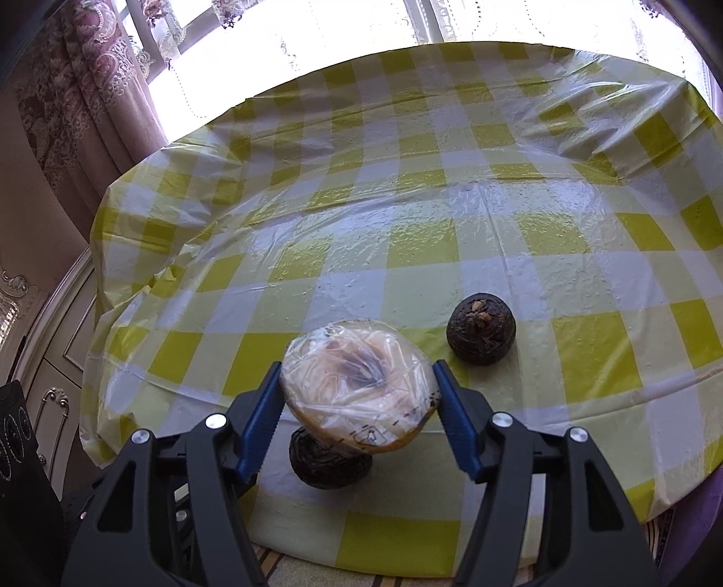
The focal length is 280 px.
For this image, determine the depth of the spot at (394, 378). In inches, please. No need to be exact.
About 4in
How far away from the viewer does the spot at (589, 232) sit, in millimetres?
About 171mm
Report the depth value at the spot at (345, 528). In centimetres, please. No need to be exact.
About 10cm
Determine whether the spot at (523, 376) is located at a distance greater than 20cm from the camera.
Nope
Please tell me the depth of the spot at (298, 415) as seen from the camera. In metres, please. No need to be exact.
About 0.10m
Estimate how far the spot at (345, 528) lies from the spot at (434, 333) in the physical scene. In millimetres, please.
About 124mm
